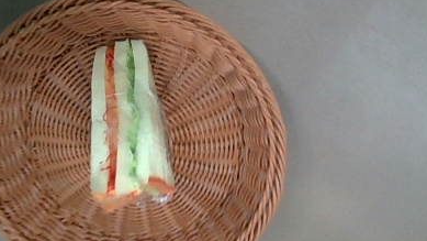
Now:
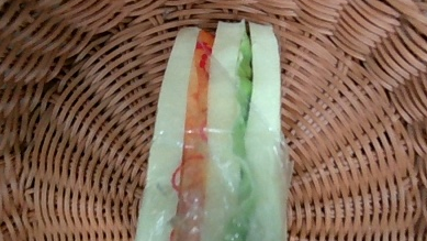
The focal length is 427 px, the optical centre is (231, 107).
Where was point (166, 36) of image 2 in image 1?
[90, 53]
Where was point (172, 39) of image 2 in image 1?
[94, 53]
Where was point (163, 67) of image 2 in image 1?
[92, 69]
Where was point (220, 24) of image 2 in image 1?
[115, 43]
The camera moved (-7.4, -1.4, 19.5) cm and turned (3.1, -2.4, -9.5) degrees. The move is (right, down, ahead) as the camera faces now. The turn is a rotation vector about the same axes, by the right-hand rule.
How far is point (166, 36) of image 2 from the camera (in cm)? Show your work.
Same point in image 1: (90, 53)
Lens distortion: small
With the camera's turn undone = (90, 53) rotated by (-3.1, 2.4, 9.5) degrees = (119, 56)
Shift in x = 119 - 166 = -47 px
Pixels from centre = 119 - 231 = -112 px
Depth = (focal length * move right - pixels from centre * move ahead) / shift = (427 * (-7.4) - (-112) * 19.5) / (-47) = (-3159.8 - (-2184)) / (-47) = -975.8 / (-47) = 20.8 cm
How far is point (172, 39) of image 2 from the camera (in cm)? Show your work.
Same point in image 1: (94, 53)
Lens distortion: small
With the camera's turn undone = (94, 53) rotated by (-3.1, 2.4, 9.5) degrees = (123, 57)
Shift in x = 123 - 172 = -49 px
Pixels from centre = 123 - 231 = -108 px
Depth = (focal length * move right - pixels from centre * move ahead) / shift = (427 * (-7.4) - (-108) * 19.5) / (-49) = (-3159.8 - (-2106)) / (-49) = -1053.8 / (-49) = 21.5 cm
